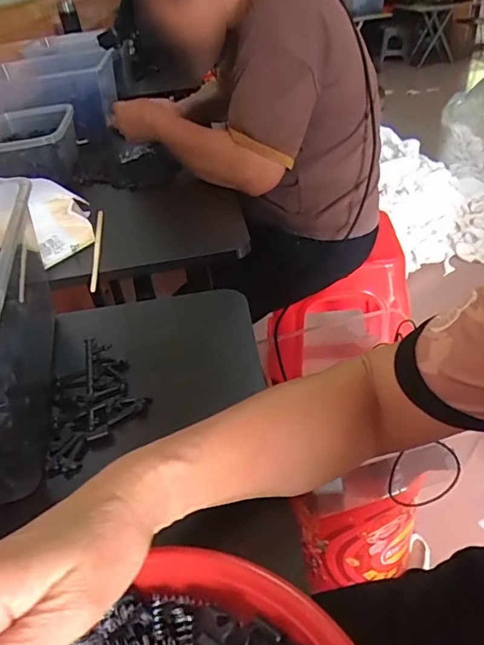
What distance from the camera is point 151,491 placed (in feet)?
0.821

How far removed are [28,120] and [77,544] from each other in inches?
40.88

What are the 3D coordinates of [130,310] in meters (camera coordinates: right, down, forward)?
(-0.119, -0.013, 0.520)

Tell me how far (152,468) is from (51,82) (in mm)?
1000

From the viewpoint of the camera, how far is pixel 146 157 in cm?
94.1

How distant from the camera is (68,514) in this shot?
224 mm

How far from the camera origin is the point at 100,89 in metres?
1.105

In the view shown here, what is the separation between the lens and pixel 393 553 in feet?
2.941

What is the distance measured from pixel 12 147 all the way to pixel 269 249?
1.556ft

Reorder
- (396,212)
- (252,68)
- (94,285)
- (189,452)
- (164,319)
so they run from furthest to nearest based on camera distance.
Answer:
1. (396,212)
2. (252,68)
3. (94,285)
4. (164,319)
5. (189,452)

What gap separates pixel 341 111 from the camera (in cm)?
85.4

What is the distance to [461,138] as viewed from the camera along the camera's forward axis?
7.796ft

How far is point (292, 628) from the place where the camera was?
0.254 metres

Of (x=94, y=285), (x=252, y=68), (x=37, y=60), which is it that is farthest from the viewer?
(x=37, y=60)

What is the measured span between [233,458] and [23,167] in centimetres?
79.3

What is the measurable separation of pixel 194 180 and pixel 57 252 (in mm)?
281

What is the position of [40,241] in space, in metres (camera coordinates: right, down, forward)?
(-0.263, -0.105, 0.633)

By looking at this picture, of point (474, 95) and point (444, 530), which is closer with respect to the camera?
point (444, 530)

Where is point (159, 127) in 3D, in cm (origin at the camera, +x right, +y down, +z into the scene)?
(-15.6, -36.8, 92.0)

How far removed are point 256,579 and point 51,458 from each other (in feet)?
0.629

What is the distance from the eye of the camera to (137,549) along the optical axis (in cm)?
22.6

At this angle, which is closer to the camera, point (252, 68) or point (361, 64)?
point (252, 68)

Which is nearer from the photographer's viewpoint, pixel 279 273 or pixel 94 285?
pixel 94 285
